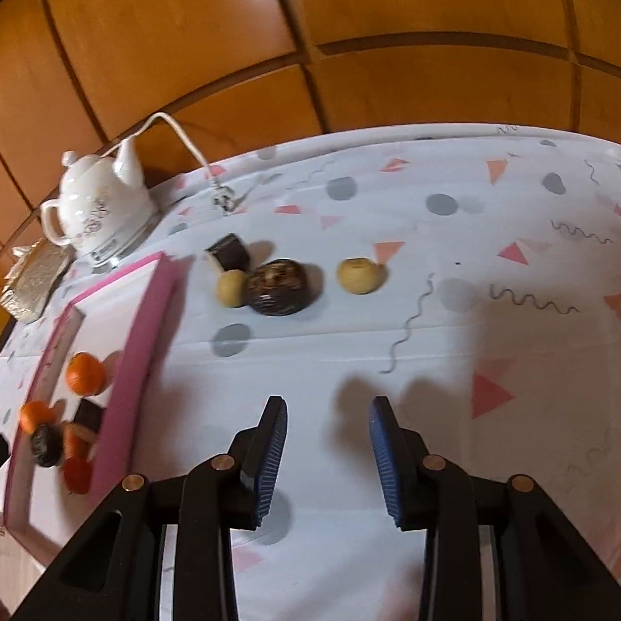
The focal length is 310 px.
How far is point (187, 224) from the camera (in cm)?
35.8
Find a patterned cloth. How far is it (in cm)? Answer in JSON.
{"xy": [547, 324], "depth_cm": 16.0}
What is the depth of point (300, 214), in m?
0.289
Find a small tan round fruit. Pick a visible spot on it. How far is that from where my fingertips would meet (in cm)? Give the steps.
Where the fingertips would meet: at (330, 406), depth ~ 12.9 cm
Small tan round fruit: at (357, 275), depth ~ 19.8 cm
Ahead = object depth - fingertip depth = 19.8 - 12.9 = 6.9 cm
Right of the fingertips ~ 1.9 cm
Down from the fingertips ~ -6.7 cm
Total distance = sqrt(ahead**2 + right**2 + down**2) = sqrt(6.9**2 + 1.9**2 + (-6.7)**2) = 9.8 cm
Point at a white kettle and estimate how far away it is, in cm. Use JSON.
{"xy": [104, 206], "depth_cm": 31.7}
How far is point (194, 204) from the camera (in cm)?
39.9
